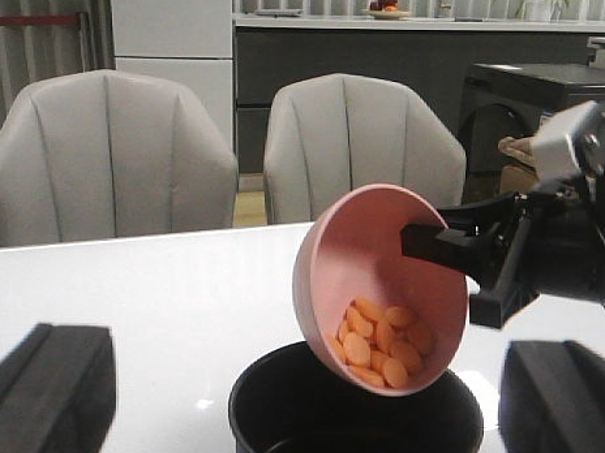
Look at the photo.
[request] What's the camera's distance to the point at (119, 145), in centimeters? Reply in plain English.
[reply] Measured from the camera, the point at (119, 145) is 135.1cm away.
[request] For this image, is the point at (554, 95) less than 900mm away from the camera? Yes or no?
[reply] No.
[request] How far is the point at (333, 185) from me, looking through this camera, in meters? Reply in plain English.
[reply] From where the picture was taken, the point at (333, 185) is about 1.469m away.
